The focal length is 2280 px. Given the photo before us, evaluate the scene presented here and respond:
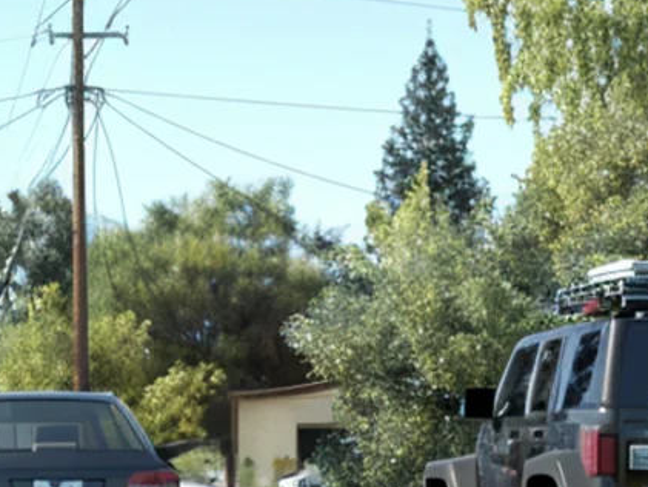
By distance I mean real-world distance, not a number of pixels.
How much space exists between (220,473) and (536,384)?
6422 centimetres

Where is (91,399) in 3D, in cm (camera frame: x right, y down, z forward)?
(-169, 114, 1654)

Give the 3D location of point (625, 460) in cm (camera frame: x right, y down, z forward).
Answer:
(188, 135, 1429)

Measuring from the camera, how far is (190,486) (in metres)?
68.0

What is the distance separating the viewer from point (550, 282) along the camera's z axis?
1326 inches

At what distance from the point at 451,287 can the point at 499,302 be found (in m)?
0.73

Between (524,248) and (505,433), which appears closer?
(505,433)

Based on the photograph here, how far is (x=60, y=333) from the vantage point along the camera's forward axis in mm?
62866

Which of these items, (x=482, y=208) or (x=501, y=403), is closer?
(x=501, y=403)

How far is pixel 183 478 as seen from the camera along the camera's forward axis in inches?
2958

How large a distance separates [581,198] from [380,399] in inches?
195

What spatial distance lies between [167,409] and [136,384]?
4.42 ft

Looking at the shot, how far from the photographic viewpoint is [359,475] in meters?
33.0

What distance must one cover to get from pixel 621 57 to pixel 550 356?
25.2 m

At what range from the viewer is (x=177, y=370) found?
6789 cm

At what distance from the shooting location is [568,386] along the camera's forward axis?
1514 cm

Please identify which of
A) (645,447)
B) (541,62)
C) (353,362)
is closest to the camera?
(645,447)

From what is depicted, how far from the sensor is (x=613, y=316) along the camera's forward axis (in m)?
14.8

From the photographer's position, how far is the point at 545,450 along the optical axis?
1521cm

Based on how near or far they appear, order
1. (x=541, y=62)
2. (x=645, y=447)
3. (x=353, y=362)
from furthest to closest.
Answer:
(x=541, y=62) > (x=353, y=362) > (x=645, y=447)

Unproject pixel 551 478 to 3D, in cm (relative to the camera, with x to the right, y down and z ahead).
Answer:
(150, 155, 1509)

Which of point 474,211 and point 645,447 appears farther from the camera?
point 474,211

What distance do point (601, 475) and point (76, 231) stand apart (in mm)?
28568
